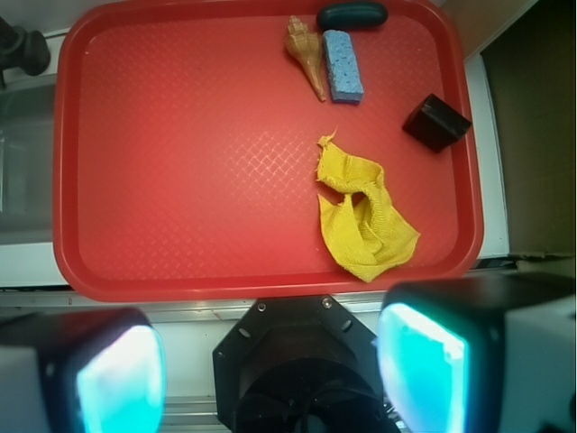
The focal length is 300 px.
Quick one: depth of the black box? A rough figure will do. Say it as you would aloud. Answer: Twenty-six centimetres.
Where in the image can you see the seashell? Answer: 307,55
Can you see a blue sponge? Write 1 for yes and 0 for no. Answer: 1
Guess how far the crumpled yellow cloth is from the lens. A rough figure will do. Say it as you would aloud. Answer: Twenty-seven centimetres.
The red tray near 180,180 is how far from the surface at 54,60? A rough figure will do. Say it as you would aloud. Answer: Twenty centimetres.
